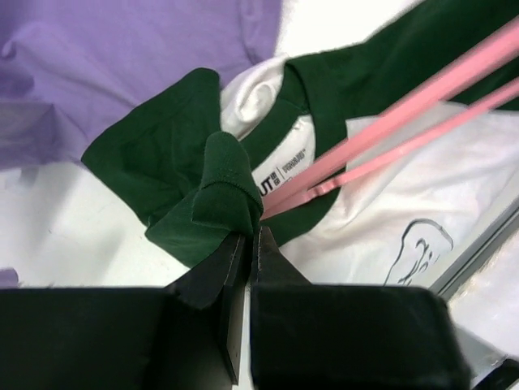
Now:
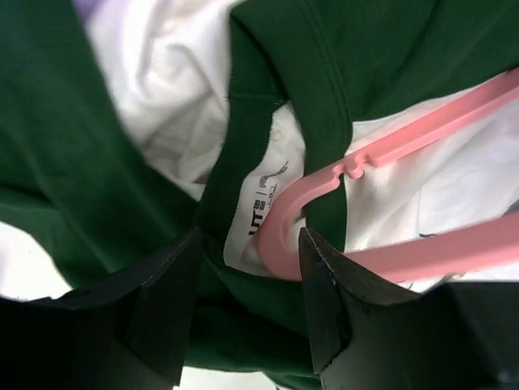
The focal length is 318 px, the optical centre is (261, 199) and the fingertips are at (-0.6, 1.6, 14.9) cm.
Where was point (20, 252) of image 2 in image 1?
[133, 236]
